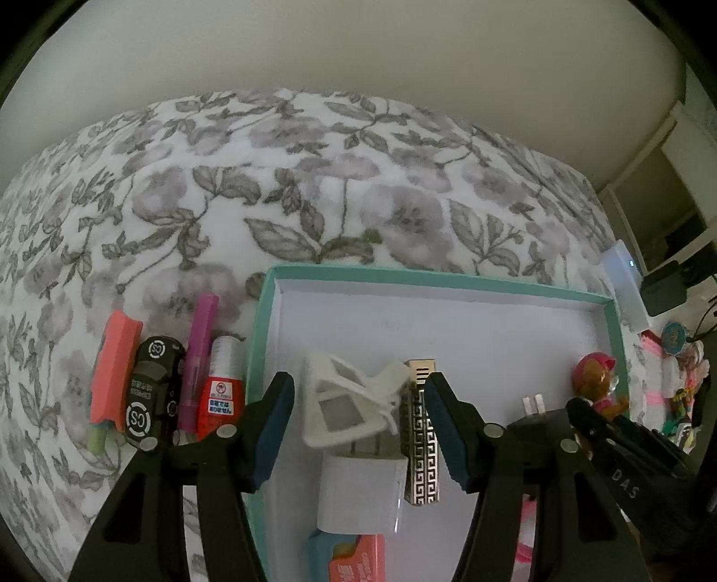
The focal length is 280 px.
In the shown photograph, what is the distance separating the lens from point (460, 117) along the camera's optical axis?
28.3cm

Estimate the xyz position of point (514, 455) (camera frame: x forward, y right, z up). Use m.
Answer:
(0.063, 0.046, -0.043)

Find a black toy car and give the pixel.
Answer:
(153, 394)

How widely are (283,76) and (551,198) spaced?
1.240 ft

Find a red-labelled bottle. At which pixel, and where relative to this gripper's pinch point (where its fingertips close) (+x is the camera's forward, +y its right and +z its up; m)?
(222,385), offset (-0.003, -0.070, -0.006)

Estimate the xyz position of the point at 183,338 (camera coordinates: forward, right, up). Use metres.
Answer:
(0.148, -0.109, -0.019)

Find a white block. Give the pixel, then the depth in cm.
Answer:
(359,497), 10.6 cm

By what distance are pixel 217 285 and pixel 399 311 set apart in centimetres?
11.9

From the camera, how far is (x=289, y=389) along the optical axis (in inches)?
4.38

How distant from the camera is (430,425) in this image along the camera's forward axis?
0.129 meters

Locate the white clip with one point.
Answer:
(350, 401)

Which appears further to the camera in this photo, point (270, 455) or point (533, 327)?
point (533, 327)

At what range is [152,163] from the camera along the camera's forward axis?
193mm

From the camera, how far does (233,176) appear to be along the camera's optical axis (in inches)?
7.04

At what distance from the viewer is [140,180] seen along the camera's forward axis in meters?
0.183

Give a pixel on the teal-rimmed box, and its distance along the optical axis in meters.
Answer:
(259, 358), 0.129 meters

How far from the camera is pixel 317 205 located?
0.192 meters

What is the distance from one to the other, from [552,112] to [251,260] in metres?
0.465

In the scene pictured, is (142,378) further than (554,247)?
No

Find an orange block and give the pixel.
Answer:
(114, 367)

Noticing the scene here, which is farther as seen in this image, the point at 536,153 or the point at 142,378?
the point at 536,153

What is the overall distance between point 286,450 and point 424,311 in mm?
118

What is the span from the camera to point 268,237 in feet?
0.586
